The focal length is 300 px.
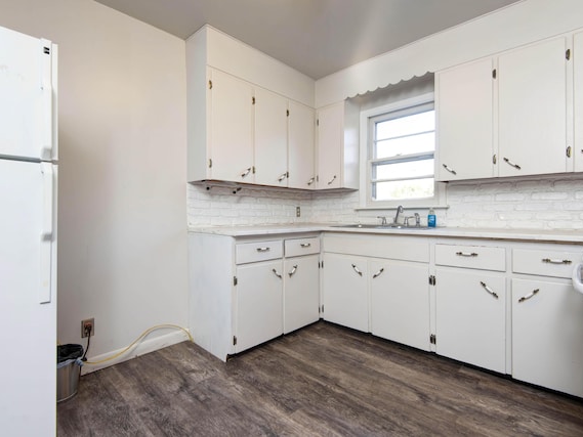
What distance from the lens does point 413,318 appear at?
7.38 feet

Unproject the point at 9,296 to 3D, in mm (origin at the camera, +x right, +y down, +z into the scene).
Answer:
(-1091, 301, 1164)

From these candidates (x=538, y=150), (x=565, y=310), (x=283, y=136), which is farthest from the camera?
(x=283, y=136)

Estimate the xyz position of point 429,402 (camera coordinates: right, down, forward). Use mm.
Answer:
(767, 1021, 1652)

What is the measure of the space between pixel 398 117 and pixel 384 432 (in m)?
2.70

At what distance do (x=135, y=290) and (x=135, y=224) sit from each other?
494mm

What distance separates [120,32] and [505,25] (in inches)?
108

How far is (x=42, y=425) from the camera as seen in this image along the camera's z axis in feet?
3.99

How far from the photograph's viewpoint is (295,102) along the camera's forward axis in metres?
3.07

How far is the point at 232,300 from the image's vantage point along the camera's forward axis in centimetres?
213

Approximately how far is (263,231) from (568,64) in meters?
2.27

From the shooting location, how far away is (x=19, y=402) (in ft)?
3.86

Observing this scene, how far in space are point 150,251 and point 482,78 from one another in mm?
2829

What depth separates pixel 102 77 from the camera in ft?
6.86

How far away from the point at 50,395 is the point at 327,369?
1.48 metres

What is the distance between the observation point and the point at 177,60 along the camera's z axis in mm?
2485

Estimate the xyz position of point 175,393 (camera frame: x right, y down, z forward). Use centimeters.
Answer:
(-68, 103, 177)

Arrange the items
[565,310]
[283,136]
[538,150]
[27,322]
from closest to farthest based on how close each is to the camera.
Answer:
[27,322] → [565,310] → [538,150] → [283,136]

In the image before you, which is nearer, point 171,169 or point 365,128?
point 171,169

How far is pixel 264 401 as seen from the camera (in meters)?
1.68

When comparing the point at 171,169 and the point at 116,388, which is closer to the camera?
the point at 116,388

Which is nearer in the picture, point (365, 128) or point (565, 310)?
point (565, 310)

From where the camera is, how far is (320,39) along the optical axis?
8.29ft
